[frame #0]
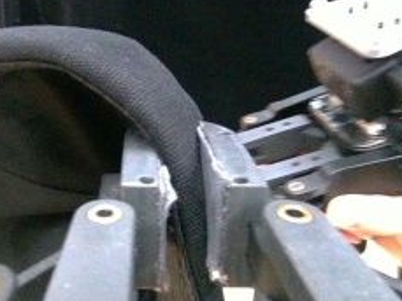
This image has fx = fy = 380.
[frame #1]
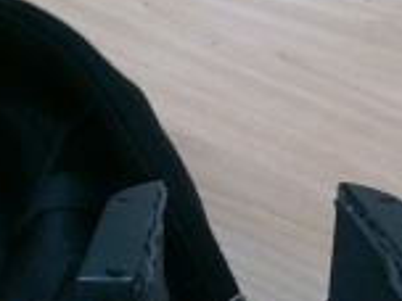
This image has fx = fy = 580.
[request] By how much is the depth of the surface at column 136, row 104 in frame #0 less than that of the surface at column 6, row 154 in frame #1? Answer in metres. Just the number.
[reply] 0.104
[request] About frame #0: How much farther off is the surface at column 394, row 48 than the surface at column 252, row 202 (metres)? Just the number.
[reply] 0.107
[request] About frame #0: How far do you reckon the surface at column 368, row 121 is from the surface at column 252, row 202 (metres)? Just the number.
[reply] 0.151
